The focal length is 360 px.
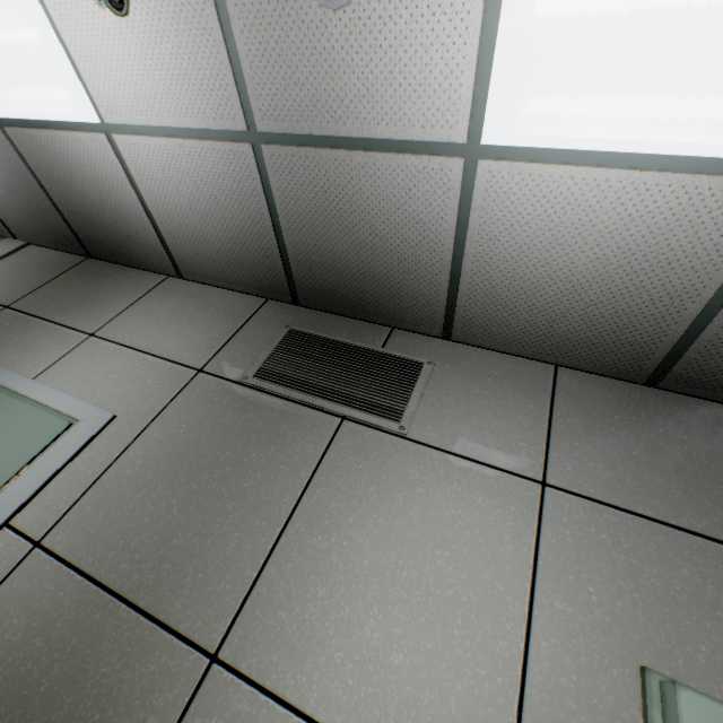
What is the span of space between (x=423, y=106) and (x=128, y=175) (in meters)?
1.87

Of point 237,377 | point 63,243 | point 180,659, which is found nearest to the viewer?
point 180,659

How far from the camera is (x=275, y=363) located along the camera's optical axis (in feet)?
6.76

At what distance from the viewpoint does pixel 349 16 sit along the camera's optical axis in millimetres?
1229

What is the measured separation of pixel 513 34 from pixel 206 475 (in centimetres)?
198

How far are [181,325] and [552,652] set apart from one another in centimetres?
245

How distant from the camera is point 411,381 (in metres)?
1.90

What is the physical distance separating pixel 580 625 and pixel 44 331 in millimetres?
3281

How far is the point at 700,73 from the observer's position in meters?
1.01

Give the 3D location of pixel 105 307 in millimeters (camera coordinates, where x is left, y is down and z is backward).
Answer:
(1817, -381, -2566)

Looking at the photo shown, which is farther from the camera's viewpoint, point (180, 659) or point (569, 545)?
point (569, 545)

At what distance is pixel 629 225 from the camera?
1.33 metres

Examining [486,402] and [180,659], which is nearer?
[180,659]

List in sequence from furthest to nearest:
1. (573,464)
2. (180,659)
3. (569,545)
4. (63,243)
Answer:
(63,243) > (573,464) > (569,545) > (180,659)

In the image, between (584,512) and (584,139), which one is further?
(584,512)

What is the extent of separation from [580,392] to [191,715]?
1971 mm

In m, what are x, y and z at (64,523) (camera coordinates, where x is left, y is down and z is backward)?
(1.25, 0.68, -1.53)

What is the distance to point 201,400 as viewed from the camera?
1.93 metres

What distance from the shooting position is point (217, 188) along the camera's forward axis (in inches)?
77.8

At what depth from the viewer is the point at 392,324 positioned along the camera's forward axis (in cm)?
217

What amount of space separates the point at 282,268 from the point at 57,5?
147cm

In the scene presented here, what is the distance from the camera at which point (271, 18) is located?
1323 millimetres

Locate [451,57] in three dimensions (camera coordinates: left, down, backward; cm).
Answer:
(-30, -101, -120)
